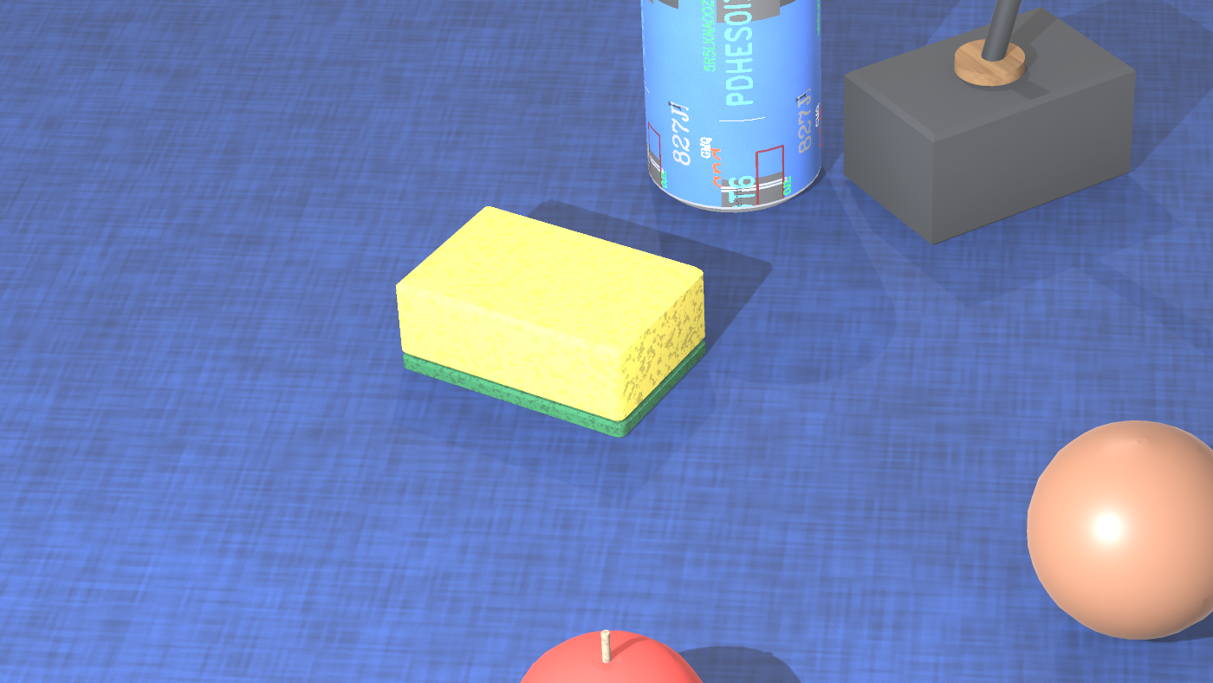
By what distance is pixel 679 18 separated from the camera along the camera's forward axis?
1.139 metres

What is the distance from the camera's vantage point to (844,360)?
3.620 ft

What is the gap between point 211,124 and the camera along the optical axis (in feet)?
4.116

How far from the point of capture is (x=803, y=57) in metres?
1.156

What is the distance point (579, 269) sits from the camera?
1092 millimetres

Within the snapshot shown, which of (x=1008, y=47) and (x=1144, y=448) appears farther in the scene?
(x=1008, y=47)

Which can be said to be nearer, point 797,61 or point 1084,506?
point 1084,506

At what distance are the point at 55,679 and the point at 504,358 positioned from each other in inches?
7.66

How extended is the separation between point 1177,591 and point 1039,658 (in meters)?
0.054

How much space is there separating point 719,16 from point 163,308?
0.227 meters

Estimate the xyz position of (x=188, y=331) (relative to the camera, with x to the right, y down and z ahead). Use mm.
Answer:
(-150, -4, 1136)

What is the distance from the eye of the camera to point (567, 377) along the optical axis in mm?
1068

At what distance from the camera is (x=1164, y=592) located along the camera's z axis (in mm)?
937

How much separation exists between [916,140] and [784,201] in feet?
0.219

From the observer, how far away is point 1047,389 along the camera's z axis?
108.4 centimetres

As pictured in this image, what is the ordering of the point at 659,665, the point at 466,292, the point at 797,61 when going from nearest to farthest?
the point at 659,665, the point at 466,292, the point at 797,61

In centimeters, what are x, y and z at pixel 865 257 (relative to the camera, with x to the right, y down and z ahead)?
(9.5, -3.1, 115.6)

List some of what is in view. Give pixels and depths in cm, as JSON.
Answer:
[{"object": "ball", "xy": [1127, 530], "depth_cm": 93.4}]
